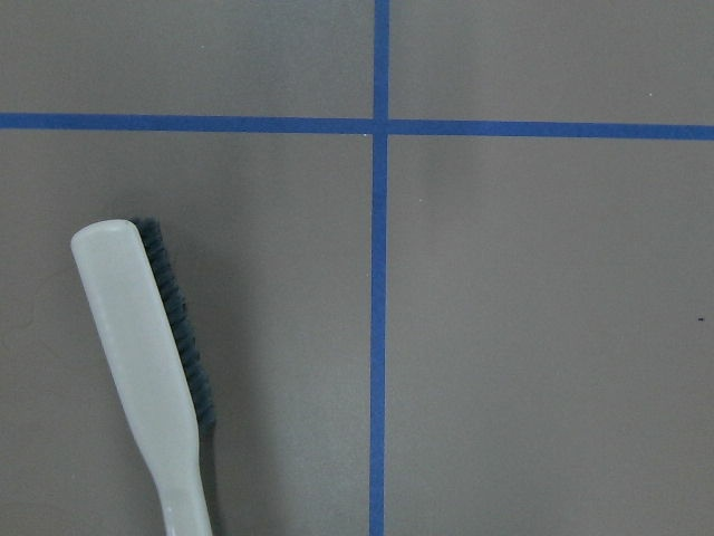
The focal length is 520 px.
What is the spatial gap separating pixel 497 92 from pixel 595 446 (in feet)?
0.843

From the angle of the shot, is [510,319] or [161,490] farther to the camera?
[510,319]

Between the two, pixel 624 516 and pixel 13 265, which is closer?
pixel 13 265

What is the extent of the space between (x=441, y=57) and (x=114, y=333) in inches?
10.55

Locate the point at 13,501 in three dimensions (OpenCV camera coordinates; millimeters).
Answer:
(-231, 158, 344)

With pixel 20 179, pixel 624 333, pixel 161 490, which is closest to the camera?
pixel 161 490

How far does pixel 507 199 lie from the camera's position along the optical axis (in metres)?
0.353

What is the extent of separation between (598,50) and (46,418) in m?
0.447

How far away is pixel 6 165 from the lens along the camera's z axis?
33.2cm

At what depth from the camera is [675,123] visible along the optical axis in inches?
14.05

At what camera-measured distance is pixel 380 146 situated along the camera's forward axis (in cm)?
34.6

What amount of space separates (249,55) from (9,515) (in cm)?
34.6

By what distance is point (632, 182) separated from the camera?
35.8cm

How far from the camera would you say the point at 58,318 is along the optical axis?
0.340m

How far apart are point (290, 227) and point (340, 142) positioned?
6.6 centimetres

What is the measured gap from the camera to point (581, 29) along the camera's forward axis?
1.146 ft

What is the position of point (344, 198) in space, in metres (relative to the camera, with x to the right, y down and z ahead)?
(-0.010, -0.046, 0.346)

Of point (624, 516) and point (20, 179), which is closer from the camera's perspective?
point (20, 179)

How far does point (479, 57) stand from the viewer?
1.136 feet

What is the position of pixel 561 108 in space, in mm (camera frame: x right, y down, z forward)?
(139, -107, 351)

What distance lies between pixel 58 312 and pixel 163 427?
0.381 feet

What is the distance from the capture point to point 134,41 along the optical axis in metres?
0.332

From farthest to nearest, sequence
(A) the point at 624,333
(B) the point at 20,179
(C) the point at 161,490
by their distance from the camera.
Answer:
1. (A) the point at 624,333
2. (B) the point at 20,179
3. (C) the point at 161,490
